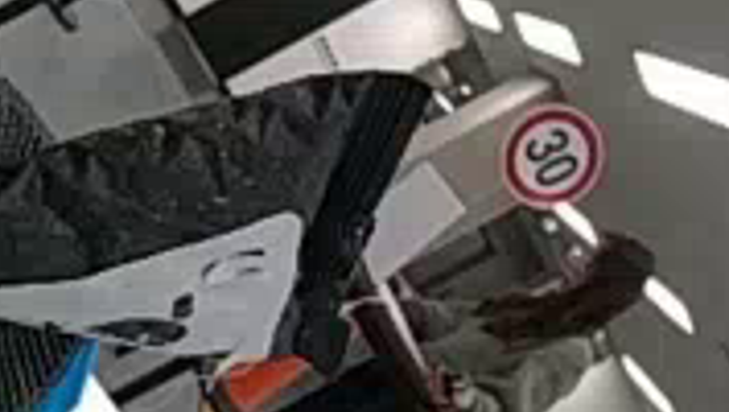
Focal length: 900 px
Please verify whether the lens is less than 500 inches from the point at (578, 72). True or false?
true

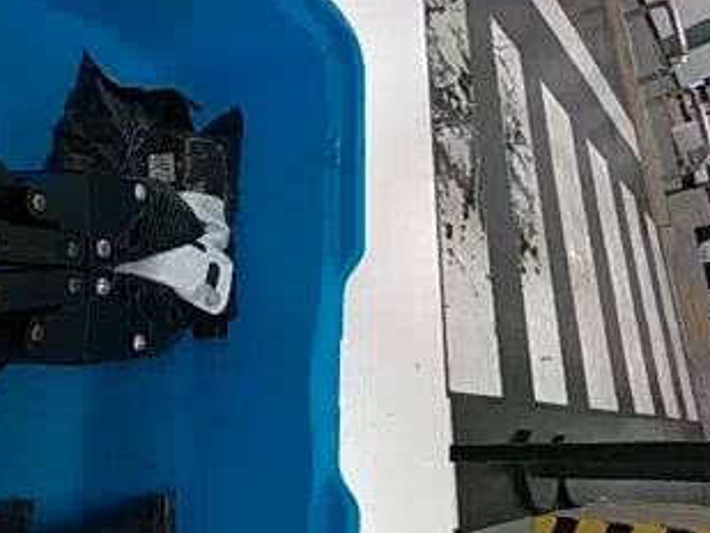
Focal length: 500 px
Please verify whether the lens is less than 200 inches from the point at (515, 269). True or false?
true

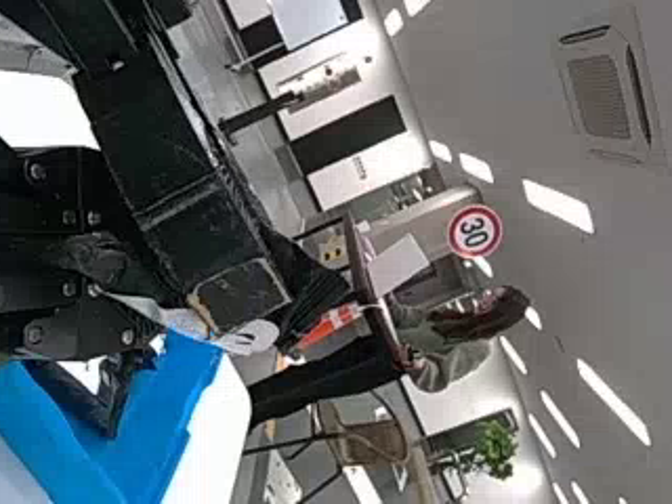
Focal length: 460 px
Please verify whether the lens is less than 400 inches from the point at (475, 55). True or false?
true

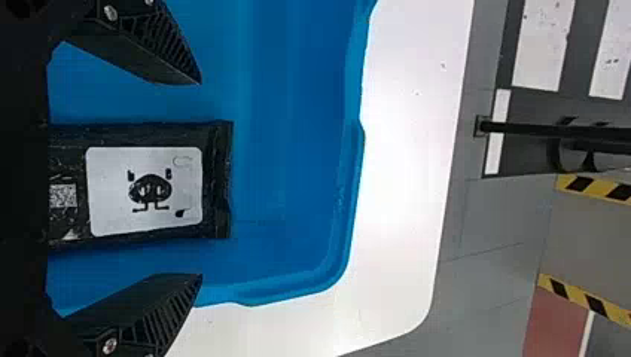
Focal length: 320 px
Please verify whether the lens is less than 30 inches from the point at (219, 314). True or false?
true

